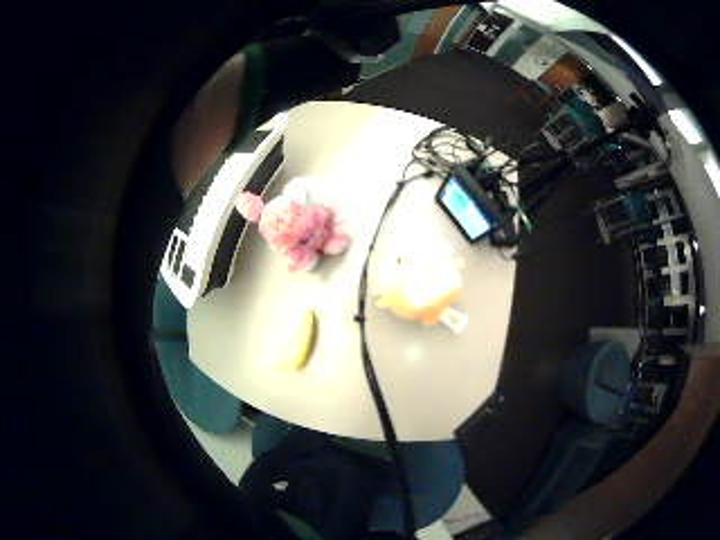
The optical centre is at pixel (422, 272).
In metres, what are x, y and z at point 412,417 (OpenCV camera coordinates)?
(-0.018, 0.283, 0.287)

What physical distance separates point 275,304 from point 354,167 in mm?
323

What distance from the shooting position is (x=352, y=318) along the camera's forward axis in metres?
0.298

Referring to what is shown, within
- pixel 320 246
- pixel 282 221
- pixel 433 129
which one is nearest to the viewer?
pixel 282 221

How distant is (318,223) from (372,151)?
0.832 ft

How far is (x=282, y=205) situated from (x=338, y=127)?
1.169 ft

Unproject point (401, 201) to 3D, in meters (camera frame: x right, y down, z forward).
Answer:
(-0.042, -0.146, 0.360)

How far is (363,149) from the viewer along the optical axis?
1.157ft

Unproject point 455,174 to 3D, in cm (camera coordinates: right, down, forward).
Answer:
(5.6, -16.3, 27.7)

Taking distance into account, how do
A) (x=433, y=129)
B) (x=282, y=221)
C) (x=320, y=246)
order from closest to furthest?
(x=282, y=221), (x=320, y=246), (x=433, y=129)

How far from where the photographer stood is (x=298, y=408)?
24.1 cm

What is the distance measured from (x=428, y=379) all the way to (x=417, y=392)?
3.5 cm

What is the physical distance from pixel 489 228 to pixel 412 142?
0.290 metres

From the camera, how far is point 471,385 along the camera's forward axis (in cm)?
31.8

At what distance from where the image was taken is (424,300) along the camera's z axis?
237 mm

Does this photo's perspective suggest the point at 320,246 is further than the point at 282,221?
Yes

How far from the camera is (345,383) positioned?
273 millimetres

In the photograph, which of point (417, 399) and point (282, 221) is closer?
point (282, 221)

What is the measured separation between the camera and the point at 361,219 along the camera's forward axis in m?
0.329

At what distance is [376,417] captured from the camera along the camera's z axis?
0.270 metres

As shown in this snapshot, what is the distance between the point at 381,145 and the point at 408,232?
0.777 ft

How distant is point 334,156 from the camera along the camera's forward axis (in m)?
0.337
